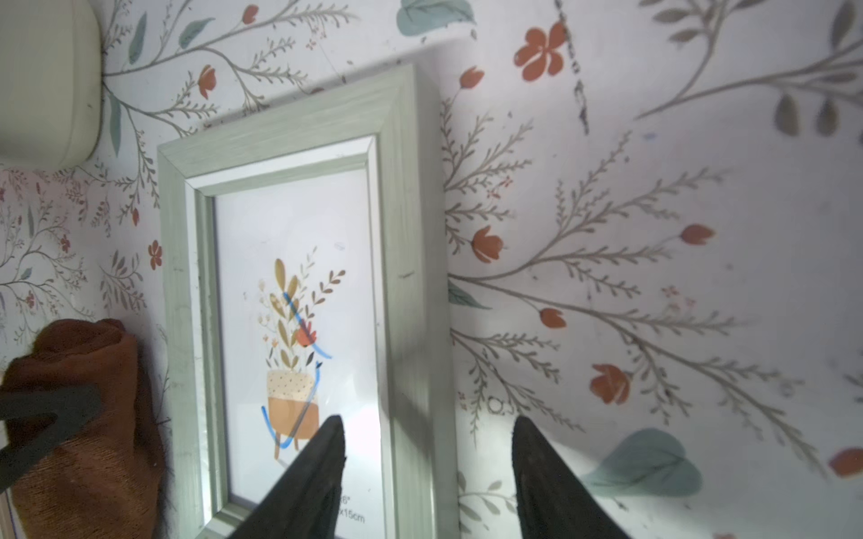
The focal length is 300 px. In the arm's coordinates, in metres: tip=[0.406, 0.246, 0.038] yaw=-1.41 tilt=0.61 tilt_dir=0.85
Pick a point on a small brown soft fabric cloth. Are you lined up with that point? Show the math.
Small brown soft fabric cloth: pixel (88, 492)
Where the gripper would land if lowered vertically: (436, 427)
Error right in the image ≈ -0.197 m
Error up in the image ≈ -0.068 m
Image right, in the arm's axes = (cos(yaw), sin(yaw)) = (cos(-1.41), sin(-1.41)) = (0.160, -0.987)
Image up, in the arm's axes = (-sin(yaw), cos(yaw)) = (0.987, 0.160)
Move = error right × image right + error up × image up = -0.197 × (0.160, -0.987) + (-0.068) × (0.987, 0.160) = (-0.099, 0.184) m
Target = tip + move = (0.406, 0.246) + (-0.099, 0.184) = (0.307, 0.430) m
Length of the move = √((-0.099)² + 0.184²) = 0.209 m
Lined up (within 0.02 m)? 0.209 ≥ 0.02, so no
